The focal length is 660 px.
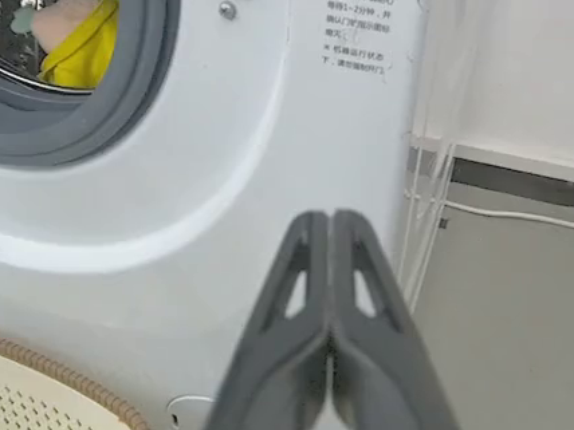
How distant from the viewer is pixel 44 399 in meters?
0.561

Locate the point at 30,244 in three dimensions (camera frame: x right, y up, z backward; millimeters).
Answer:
(-199, -23, -517)

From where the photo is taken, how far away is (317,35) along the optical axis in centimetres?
32.1

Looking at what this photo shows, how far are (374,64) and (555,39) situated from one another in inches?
21.01

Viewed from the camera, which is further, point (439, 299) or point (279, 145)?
point (439, 299)

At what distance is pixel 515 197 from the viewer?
2.941 ft

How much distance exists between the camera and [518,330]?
2.467ft

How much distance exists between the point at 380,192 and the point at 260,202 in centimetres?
7.5

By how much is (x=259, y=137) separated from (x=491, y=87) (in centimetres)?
53.8

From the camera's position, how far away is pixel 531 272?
82.5 cm

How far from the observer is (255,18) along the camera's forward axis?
0.349 metres

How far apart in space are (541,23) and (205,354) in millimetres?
551

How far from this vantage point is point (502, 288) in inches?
31.65

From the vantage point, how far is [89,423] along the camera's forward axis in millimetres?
545

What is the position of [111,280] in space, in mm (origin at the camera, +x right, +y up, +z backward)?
(-127, -48, -483)

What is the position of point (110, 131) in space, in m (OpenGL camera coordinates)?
(-0.112, 0.053, -0.428)

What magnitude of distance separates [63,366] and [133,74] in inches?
10.72

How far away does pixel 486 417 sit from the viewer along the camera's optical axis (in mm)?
668

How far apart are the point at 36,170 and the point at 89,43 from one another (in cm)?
16.5
